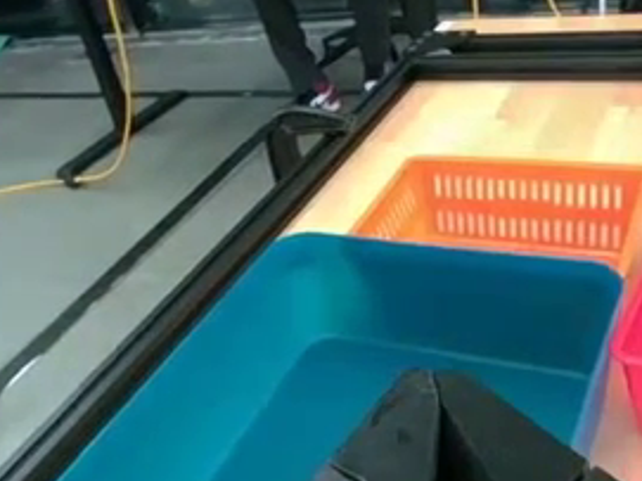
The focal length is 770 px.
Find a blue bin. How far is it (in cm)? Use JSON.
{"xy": [299, 396], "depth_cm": 41.1}
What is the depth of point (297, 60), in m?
2.895
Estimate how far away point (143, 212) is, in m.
2.529
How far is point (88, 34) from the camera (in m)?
2.824
